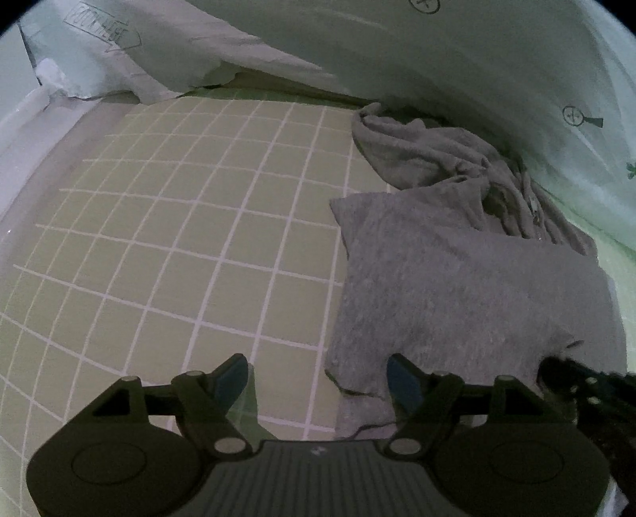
Along the viewing direction, how far away is the pale printed sheet at <437, 59>? (Unit: centimeters) Just the number. Answer: 21.7
am i right that the green grid mat at <180, 238> is further from camera than the point at <204, 409> Answer: yes
Report the depth value at the point at <457, 276>. (Unit: centimeters) Just the number. Answer: 18.7
So how far away from us is the grey garment at <458, 285> in this picture? (Unit: centimeters) Just the number. Answer: 18.3
The point at <367, 279> is it farther from camera than the point at <377, 67>? Answer: no
Tell me the distance from the viewpoint to the point at <391, 444>. (Unit: centimeters) Just the number. Answer: 5.8
What's the as-the-crow-flies distance from the pale printed sheet at <437, 59> to the green grid mat at <180, 238>? (Unit: centimeters) Just the number. Answer: 28.9
